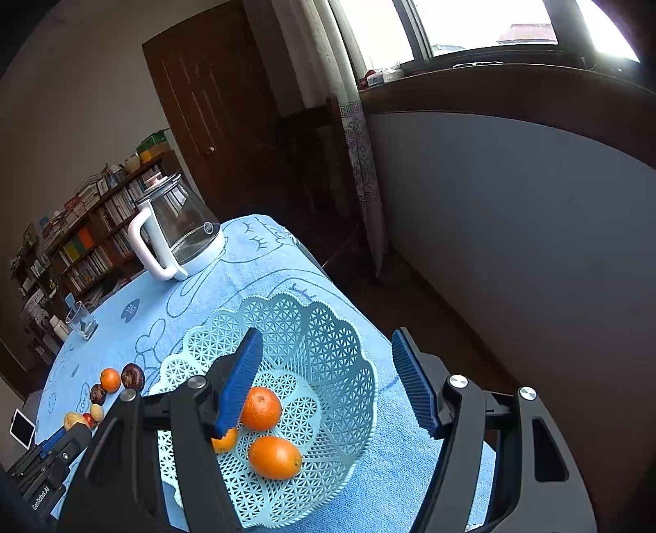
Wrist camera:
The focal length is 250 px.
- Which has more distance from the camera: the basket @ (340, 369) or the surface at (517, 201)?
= surface at (517, 201)
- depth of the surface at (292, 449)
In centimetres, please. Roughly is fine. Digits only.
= 15
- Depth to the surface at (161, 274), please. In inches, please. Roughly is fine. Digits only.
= 15
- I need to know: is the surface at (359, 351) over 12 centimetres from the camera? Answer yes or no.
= yes
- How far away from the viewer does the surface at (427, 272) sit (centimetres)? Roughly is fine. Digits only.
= 100
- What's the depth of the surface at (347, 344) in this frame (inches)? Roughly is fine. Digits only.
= 8
